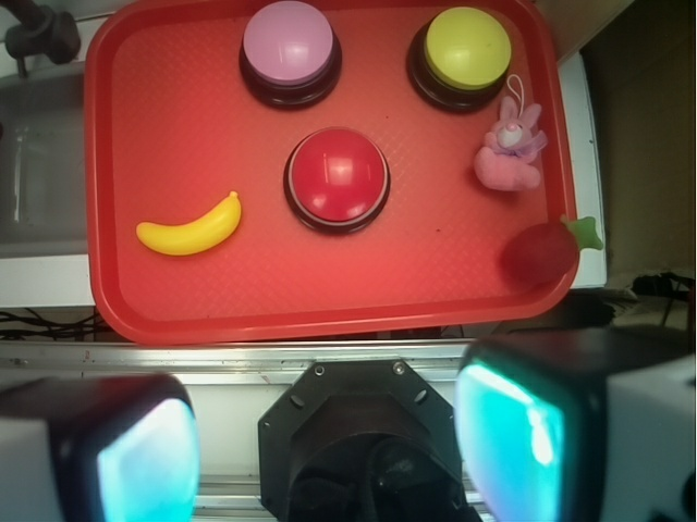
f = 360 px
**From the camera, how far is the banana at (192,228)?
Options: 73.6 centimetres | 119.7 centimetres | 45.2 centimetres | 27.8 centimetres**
27.8 centimetres

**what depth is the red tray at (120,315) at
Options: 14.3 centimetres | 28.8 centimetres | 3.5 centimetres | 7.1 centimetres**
28.8 centimetres

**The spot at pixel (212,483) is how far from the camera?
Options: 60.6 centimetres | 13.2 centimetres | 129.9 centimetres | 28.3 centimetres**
28.3 centimetres

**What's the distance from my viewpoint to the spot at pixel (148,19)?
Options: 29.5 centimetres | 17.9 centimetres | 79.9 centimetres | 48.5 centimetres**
29.5 centimetres

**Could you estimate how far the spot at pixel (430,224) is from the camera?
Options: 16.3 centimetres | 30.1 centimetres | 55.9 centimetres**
30.1 centimetres

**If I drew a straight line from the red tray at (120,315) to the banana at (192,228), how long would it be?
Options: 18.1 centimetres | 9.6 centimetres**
9.6 centimetres

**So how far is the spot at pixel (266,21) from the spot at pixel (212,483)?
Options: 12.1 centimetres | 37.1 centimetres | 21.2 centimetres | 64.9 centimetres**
37.1 centimetres

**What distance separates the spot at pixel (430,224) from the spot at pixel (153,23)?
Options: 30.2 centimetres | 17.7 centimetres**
30.2 centimetres

